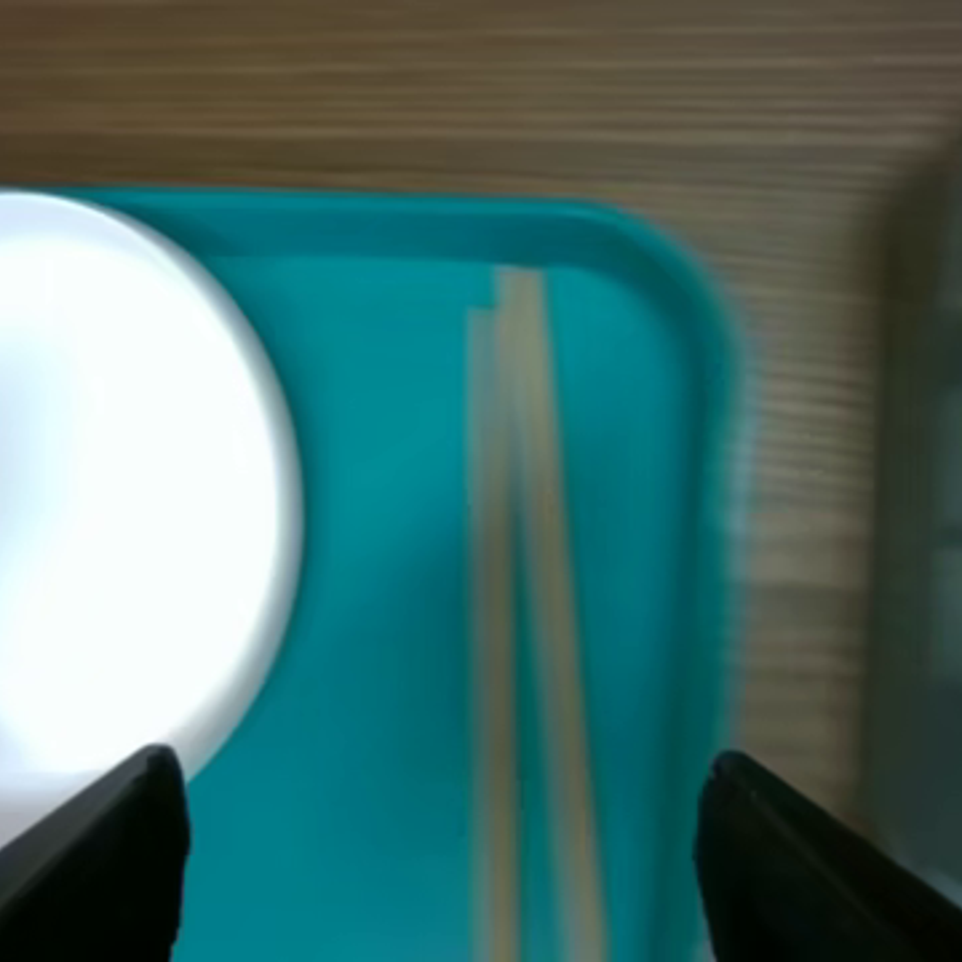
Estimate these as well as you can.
**Question:** Follow the gripper's pointing line: does it get within 0.041 m of the chopsticks seen at (549, 589)? (yes/no)
**Answer:** No

**Question:** remaining gripper advance to the chopsticks seen at (549, 589) (m)? Roughly is fine.
**Answer:** About 0.13 m

